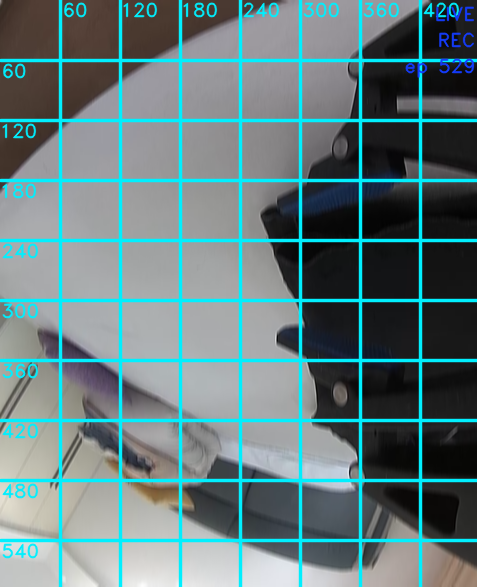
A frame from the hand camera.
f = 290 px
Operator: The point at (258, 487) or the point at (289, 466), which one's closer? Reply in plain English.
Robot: the point at (289, 466)
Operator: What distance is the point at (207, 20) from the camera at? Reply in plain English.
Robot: 0.57 meters or so.
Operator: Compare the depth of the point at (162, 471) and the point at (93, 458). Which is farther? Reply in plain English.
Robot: Looks like the point at (93, 458).
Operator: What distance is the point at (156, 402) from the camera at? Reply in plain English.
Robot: Looks like 1.24 meters.
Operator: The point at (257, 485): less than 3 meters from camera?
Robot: yes
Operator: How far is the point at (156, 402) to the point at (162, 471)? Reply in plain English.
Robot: Best guess: 0.35 meters.
